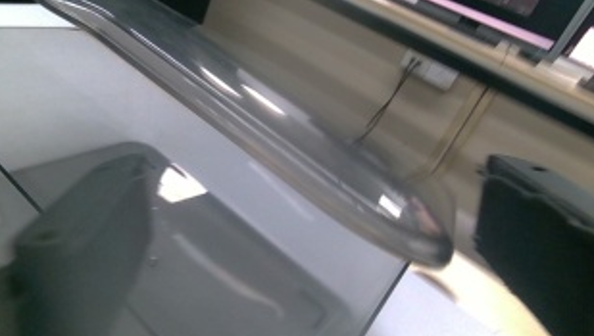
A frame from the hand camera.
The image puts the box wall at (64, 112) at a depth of 0.9 ft.
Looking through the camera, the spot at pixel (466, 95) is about 4.3 ft away.
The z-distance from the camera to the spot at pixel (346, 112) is 4.9 ft.
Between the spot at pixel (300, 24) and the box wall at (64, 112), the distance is 4.3 ft.
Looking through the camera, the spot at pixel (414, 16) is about 4.4 ft away.
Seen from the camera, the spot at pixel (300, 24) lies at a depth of 4.9 ft.
